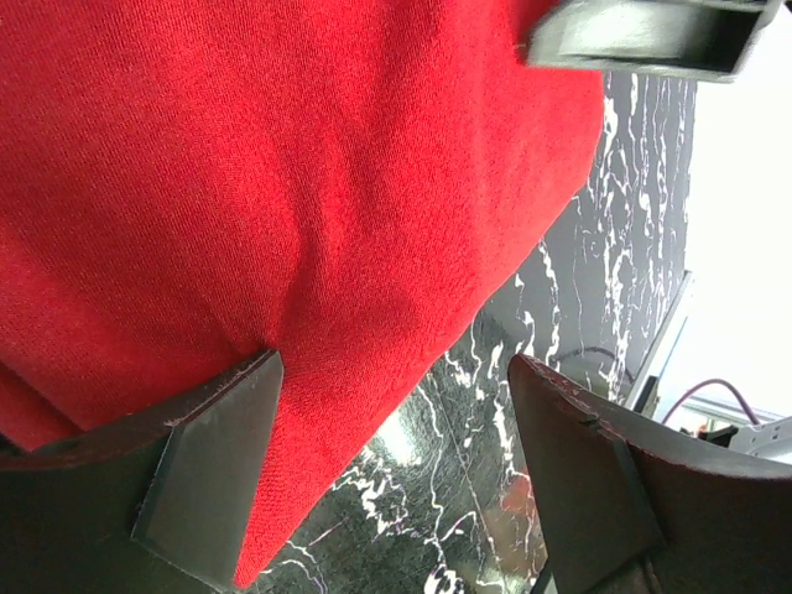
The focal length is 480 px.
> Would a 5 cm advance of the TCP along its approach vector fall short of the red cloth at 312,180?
nope
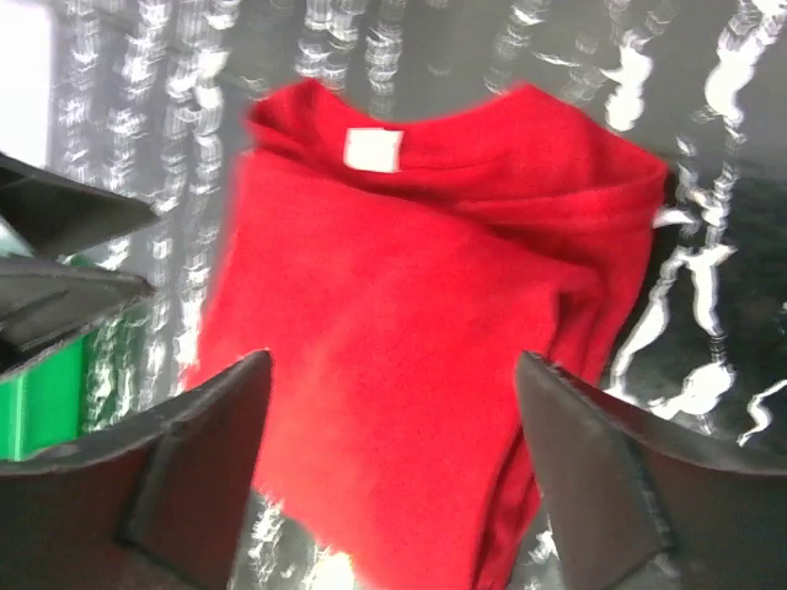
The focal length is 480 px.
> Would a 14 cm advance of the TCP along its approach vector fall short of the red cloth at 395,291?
nope
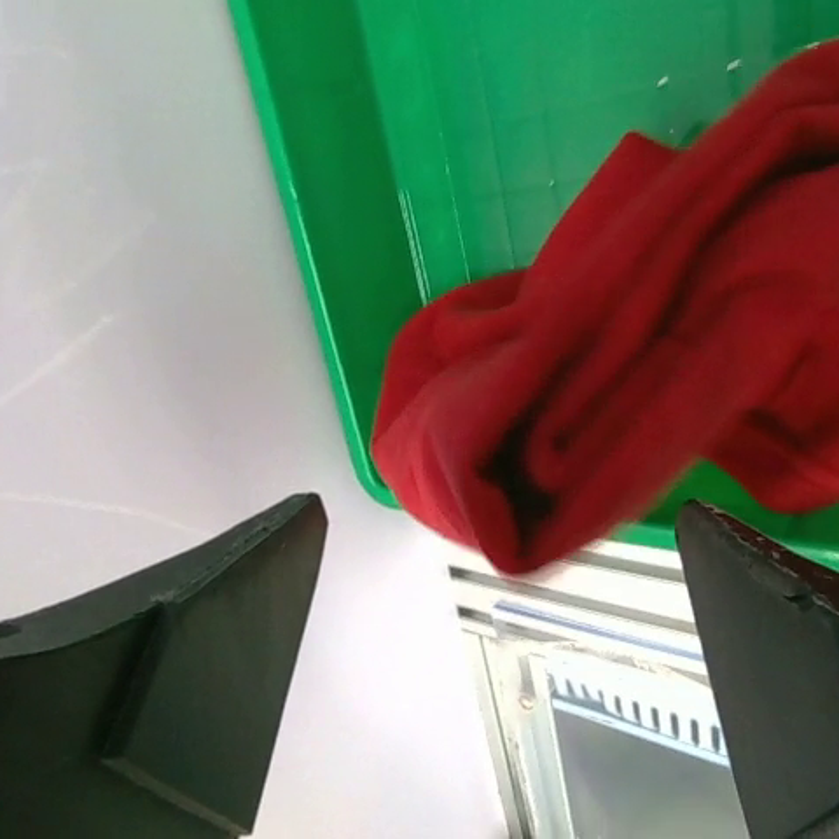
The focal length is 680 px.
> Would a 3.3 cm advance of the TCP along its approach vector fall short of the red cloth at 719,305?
yep
